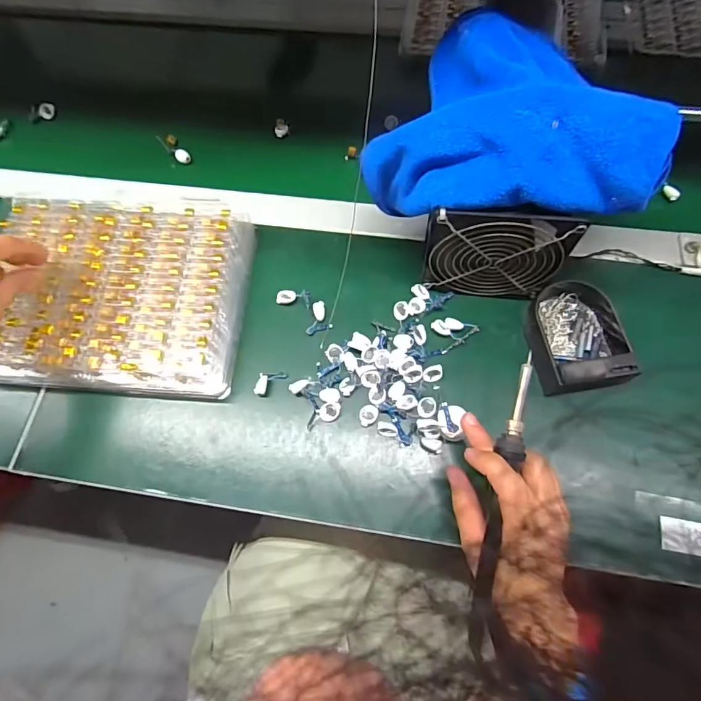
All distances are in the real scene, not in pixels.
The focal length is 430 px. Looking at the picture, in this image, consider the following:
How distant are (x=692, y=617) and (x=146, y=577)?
41.12 inches

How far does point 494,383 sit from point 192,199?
35.8cm

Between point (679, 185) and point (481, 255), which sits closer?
point (481, 255)

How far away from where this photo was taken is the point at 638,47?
22.03 inches

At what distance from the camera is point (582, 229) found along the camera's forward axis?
1.092 feet

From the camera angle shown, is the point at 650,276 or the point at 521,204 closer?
the point at 521,204

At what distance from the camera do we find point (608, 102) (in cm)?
28.8

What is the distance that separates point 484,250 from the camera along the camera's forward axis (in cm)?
37.6

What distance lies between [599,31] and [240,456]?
2.237 ft

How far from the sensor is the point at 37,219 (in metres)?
0.454

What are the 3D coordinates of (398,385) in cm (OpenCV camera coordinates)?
(4.5, 3.3, 40.5)

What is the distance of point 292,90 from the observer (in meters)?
1.119

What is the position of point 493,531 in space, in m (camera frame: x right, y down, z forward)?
(0.100, 0.127, 0.305)

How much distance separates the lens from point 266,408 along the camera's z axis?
41.3cm

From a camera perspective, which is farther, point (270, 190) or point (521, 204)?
point (270, 190)

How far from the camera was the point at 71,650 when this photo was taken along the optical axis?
2.941 feet

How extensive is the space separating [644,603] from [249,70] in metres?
1.401

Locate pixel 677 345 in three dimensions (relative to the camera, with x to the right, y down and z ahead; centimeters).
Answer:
(34.6, -0.6, 45.9)

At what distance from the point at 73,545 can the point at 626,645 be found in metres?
1.068

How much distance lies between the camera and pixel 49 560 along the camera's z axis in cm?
94.5

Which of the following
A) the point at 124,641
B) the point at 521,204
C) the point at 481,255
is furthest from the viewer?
the point at 124,641

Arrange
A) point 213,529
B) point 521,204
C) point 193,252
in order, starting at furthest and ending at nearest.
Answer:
point 213,529, point 193,252, point 521,204

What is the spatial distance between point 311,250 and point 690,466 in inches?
17.84
